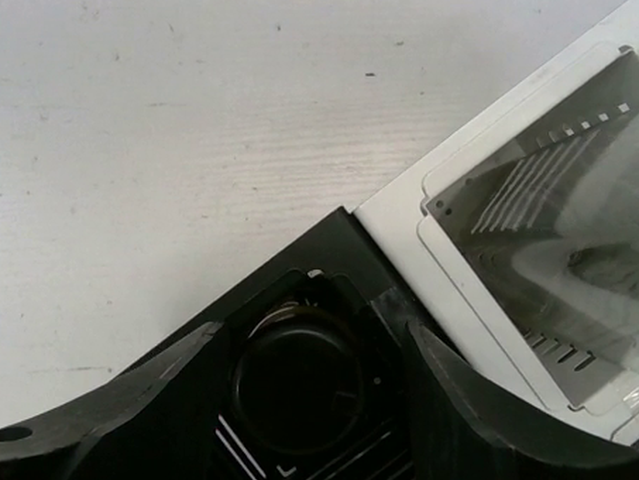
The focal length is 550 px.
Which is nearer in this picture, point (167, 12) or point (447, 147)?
point (447, 147)

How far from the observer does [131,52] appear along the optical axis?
11.18 inches

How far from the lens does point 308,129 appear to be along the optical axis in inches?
11.20

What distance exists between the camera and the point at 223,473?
6.83 inches

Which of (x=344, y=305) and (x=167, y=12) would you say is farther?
(x=167, y=12)

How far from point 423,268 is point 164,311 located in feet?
0.561

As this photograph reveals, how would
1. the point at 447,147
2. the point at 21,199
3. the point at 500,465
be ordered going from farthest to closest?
the point at 21,199 > the point at 447,147 > the point at 500,465

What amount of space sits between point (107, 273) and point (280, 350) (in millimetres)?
165

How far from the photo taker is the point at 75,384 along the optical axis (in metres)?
0.283

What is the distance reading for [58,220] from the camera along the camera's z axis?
0.931ft

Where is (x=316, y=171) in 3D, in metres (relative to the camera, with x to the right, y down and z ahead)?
(-0.001, -0.034, 0.284)

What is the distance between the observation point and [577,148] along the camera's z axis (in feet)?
0.524

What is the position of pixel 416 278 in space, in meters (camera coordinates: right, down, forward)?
(0.028, 0.011, 0.155)

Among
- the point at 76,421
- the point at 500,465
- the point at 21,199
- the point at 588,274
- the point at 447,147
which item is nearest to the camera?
the point at 500,465

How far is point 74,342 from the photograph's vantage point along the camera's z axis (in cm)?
28.3

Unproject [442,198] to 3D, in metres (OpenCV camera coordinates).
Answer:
(0.036, -0.012, 0.160)

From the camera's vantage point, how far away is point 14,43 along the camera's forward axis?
0.931ft

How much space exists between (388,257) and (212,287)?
149 millimetres

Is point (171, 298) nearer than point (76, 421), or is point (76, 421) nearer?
point (76, 421)

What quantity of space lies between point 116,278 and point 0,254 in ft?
0.195

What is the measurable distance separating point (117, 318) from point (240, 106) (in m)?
0.125

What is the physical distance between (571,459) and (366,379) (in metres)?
0.095

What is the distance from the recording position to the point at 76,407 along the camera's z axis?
3.49 inches
